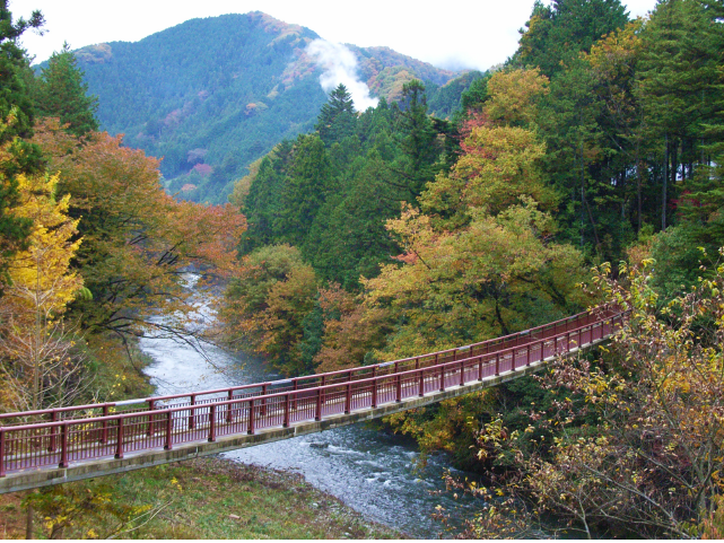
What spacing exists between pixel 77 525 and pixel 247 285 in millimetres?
27898

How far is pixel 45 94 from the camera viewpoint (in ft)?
116

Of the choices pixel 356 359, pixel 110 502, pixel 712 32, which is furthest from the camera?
pixel 356 359

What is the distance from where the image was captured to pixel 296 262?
136 ft

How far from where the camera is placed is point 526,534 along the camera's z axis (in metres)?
15.2

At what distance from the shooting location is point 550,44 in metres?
40.7

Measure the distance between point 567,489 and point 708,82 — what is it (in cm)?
2028

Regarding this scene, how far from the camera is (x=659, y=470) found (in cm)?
1399

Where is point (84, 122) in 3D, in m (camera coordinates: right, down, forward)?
(-18.48, -9.93, 37.10)

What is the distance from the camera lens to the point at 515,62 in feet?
151

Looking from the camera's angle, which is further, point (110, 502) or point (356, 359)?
point (356, 359)

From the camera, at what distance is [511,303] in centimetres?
2422

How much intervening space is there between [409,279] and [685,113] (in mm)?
14745

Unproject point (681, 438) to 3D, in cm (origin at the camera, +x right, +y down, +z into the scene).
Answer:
(502, 263, 858)

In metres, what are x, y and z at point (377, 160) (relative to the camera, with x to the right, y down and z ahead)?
(1.13, -7.83, 39.02)

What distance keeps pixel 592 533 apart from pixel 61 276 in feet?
58.3

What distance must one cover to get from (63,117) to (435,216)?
24.0 metres

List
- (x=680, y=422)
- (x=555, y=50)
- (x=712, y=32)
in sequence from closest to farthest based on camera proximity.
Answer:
1. (x=680, y=422)
2. (x=712, y=32)
3. (x=555, y=50)

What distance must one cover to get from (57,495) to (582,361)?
1054 cm

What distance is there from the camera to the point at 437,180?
30333 millimetres

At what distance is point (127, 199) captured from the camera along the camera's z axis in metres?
22.4

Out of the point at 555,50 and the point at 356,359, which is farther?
the point at 555,50
